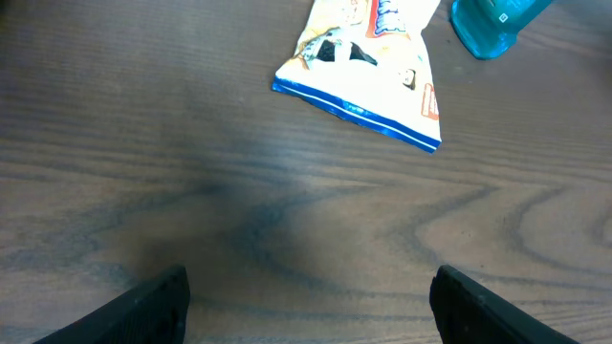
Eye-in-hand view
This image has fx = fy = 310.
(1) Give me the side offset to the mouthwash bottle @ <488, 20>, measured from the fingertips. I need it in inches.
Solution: 7.0 in to the right
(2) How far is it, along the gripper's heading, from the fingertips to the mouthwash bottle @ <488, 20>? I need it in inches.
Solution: approximately 10.5 in
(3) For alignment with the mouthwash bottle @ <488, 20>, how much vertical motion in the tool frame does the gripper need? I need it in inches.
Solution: 2.9 in up
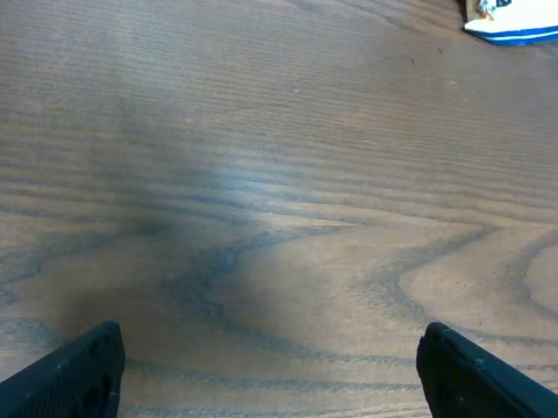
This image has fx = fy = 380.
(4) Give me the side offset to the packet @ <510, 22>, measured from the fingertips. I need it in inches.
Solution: 8.6 in to the right
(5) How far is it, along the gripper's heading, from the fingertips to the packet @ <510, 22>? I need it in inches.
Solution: approximately 12.1 in
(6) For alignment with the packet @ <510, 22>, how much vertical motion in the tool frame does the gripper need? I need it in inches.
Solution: 3.0 in up
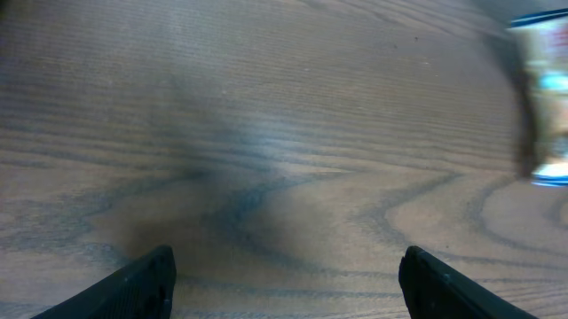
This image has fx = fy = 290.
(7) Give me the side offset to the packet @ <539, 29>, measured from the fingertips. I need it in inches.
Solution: 11.2 in to the right
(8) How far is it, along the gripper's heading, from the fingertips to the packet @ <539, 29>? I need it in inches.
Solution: approximately 11.1 in
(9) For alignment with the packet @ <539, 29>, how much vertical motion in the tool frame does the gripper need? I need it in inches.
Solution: 2.5 in up
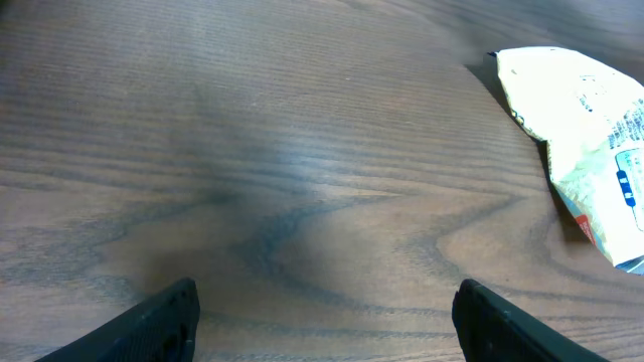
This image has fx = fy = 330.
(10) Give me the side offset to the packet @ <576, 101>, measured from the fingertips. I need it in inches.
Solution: 8.7 in to the right
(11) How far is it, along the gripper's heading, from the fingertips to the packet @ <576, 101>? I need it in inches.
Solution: approximately 8.5 in
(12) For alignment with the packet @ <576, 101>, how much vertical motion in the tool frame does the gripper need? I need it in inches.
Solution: 0.4 in up
